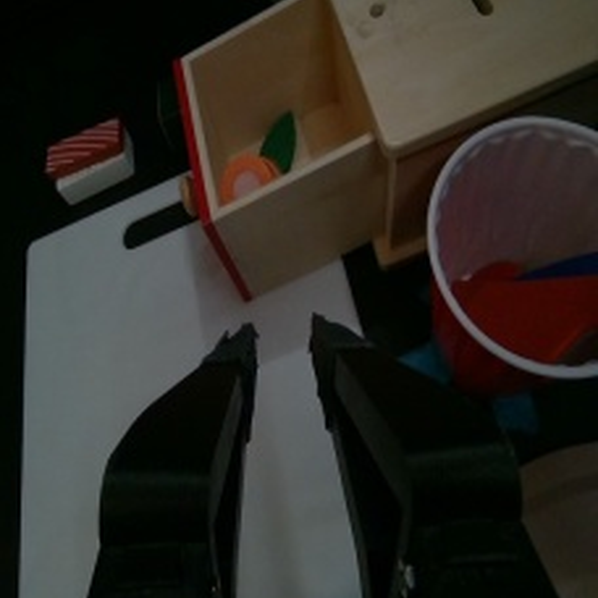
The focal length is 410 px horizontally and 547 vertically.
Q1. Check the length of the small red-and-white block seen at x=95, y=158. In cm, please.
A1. 7.4

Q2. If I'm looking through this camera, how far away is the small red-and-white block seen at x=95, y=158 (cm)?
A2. 38.4

